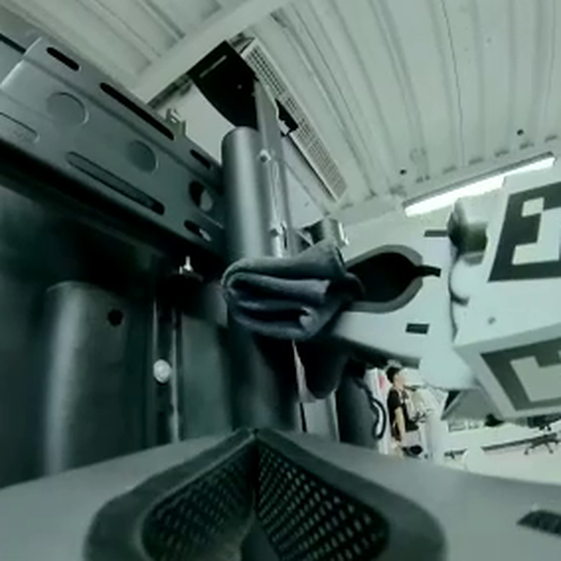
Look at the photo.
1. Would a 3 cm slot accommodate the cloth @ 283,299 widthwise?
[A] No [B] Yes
[A]
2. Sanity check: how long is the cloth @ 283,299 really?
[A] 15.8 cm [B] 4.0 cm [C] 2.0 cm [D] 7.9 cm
[D]
